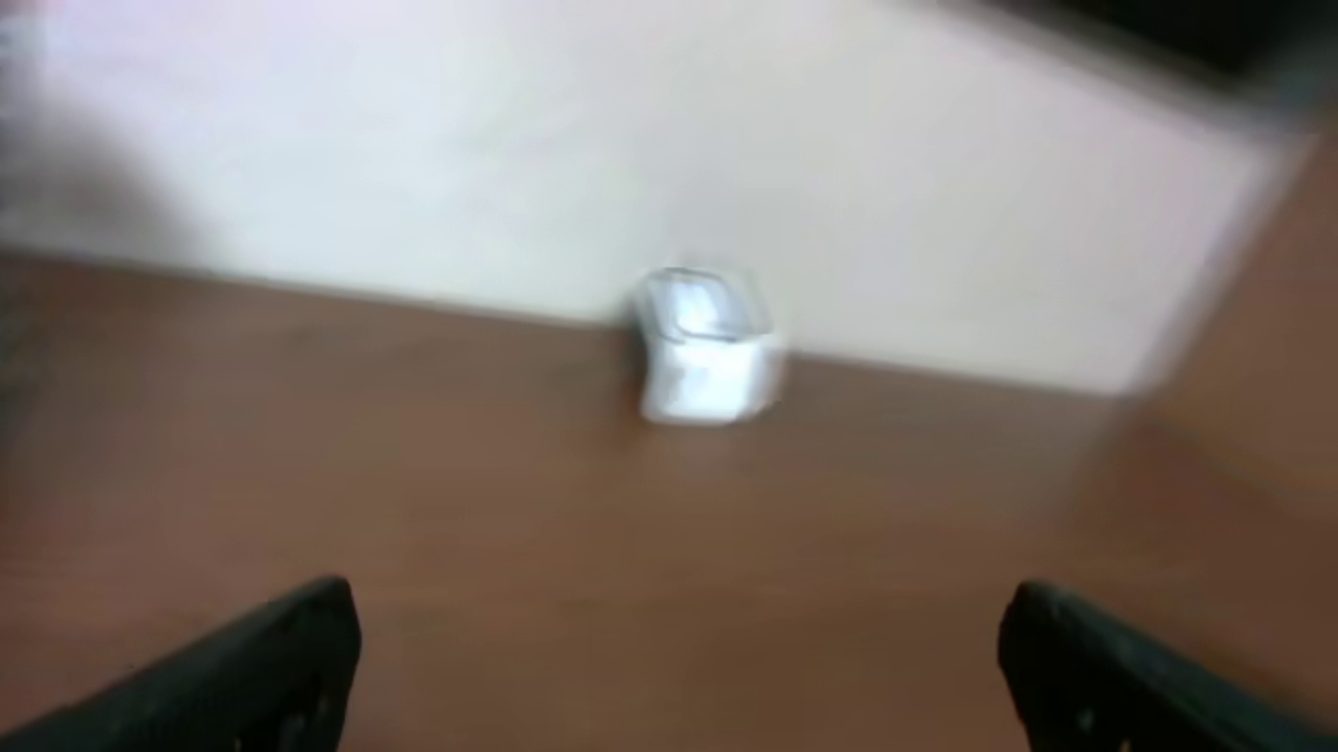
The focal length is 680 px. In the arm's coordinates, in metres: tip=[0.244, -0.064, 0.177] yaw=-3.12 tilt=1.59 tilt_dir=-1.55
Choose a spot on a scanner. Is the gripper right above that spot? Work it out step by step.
Scanner: pixel (707, 343)
Spot straight below the gripper: below the image
Gap right in the image ≈ 0.062 m
Gap up in the image ≈ 0.403 m
Image right, in the arm's axes = (cos(yaw), sin(yaw)) = (cos(-3.12), sin(-3.12)) = (-1.000, -0.022)
Image up, in the arm's axes = (-sin(yaw), cos(yaw)) = (0.022, -1.000)
Move = gap right × image right + gap up × image up = 0.062 × (-1.000, -0.022) + 0.403 × (0.022, -1.000) = (-0.053, -0.404) m
Goal = tip + move = (0.244, -0.064) + (-0.053, -0.404) = (0.191, -0.468) m
Distance to move = √((-0.053)² + (-0.404)²) = 0.407 m
Lined up (within 0.02 m)? 0.407 ≥ 0.02, so no
